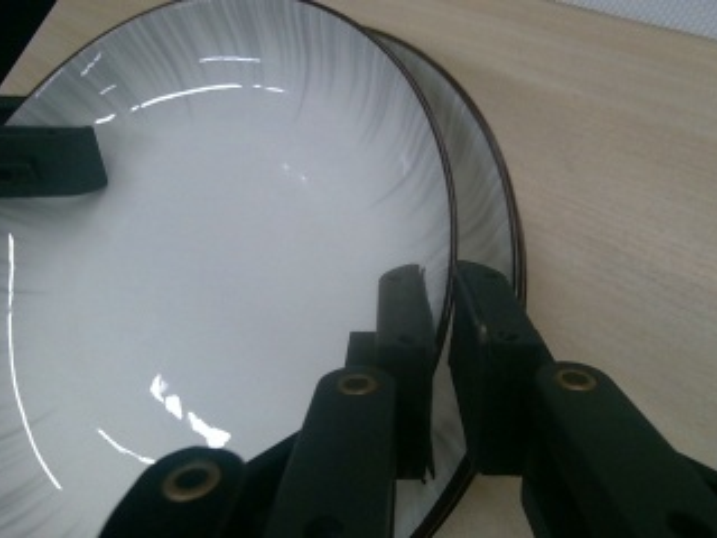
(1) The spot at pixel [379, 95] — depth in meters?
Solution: 0.160
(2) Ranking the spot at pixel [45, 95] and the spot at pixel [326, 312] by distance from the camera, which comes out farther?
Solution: spot at pixel [45, 95]
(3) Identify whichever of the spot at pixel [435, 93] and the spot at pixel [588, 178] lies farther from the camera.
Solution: spot at pixel [435, 93]
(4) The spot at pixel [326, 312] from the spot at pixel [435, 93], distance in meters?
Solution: 0.084
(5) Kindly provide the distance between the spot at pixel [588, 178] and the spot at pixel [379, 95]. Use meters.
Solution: 0.071
